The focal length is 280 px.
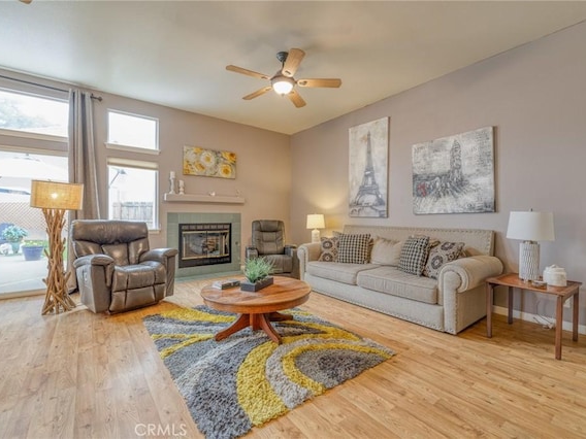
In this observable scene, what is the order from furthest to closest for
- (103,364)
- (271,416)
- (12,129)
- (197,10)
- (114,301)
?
(12,129)
(114,301)
(197,10)
(103,364)
(271,416)

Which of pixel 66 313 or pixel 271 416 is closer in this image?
pixel 271 416

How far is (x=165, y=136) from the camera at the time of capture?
4794 mm

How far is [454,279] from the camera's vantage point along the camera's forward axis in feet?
8.23

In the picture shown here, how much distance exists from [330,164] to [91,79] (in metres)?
3.74

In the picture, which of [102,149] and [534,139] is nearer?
[534,139]

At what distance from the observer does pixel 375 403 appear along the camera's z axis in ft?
5.40

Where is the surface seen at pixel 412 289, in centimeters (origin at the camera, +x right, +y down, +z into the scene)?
(120, 70, 282)

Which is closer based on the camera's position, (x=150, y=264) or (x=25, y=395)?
(x=25, y=395)

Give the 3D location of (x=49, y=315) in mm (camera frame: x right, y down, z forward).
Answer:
(-2616, 1037, 3136)

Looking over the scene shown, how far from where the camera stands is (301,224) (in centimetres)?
595

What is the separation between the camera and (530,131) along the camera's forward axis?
284 cm

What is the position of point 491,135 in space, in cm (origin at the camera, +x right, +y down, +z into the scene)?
(221, -93, 309)

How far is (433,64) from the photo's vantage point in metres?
3.28

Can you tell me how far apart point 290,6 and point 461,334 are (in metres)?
3.30

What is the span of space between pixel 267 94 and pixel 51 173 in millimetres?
3185

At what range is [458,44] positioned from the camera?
2.89 metres

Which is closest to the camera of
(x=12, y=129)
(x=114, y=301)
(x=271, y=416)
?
(x=271, y=416)

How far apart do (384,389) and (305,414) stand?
55 centimetres

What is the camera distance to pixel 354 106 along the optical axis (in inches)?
181

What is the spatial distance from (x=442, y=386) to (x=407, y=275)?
54.8 inches

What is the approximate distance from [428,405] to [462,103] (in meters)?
3.28

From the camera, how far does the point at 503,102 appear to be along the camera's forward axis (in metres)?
3.02
